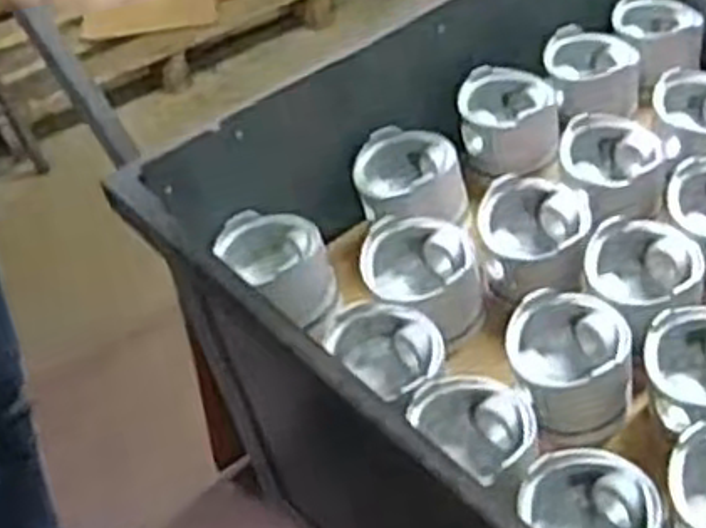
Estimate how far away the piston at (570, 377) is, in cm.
90.9
